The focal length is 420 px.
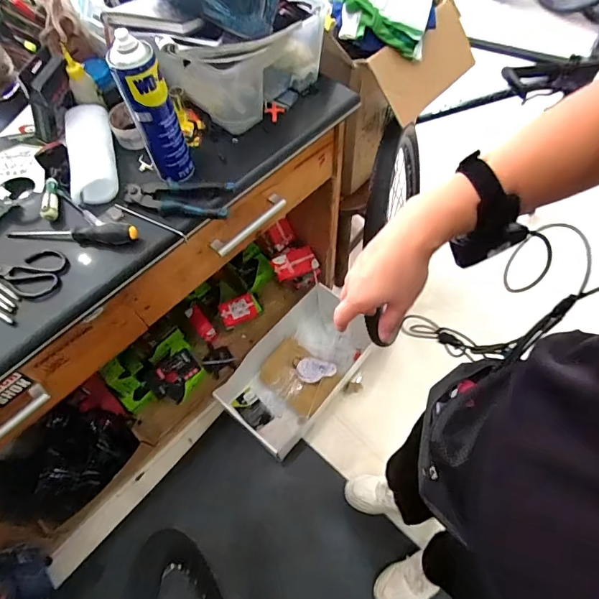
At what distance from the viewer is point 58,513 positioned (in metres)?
1.114

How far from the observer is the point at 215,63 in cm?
66.1

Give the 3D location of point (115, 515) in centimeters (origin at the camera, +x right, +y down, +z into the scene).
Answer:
(-55.7, 65.5, 127.8)

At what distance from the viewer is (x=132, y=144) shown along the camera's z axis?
0.784 metres

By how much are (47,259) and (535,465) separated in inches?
28.11

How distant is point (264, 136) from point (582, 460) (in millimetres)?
730

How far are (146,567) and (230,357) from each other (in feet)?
2.193

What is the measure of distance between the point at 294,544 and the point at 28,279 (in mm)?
1082

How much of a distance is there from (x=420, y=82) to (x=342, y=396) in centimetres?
93.7

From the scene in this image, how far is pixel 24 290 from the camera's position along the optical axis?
2.155ft

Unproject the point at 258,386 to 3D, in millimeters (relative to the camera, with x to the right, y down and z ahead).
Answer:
(-138, 297, 1433)

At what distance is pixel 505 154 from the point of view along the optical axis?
0.364 meters

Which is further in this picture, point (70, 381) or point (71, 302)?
point (70, 381)

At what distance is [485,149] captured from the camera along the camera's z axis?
5.671ft

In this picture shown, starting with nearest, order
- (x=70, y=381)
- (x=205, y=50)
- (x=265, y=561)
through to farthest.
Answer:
(x=205, y=50) < (x=70, y=381) < (x=265, y=561)

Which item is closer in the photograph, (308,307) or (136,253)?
(136,253)

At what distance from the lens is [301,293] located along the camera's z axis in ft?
4.856

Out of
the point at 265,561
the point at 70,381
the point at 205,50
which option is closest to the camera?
the point at 205,50

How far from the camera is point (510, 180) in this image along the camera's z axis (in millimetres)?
372

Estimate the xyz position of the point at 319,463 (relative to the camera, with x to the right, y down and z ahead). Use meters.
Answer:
(0.066, 0.528, 1.355)

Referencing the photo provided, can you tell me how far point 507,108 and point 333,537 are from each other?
1.596 meters

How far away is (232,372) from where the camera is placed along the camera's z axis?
54.21 inches
